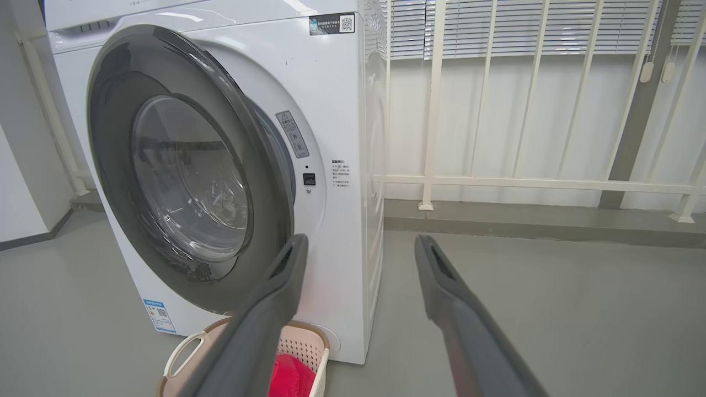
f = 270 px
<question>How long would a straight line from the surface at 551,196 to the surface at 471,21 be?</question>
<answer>90.3 centimetres</answer>
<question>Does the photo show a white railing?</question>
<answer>yes</answer>
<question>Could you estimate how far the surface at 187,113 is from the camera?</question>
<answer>47.8 centimetres</answer>
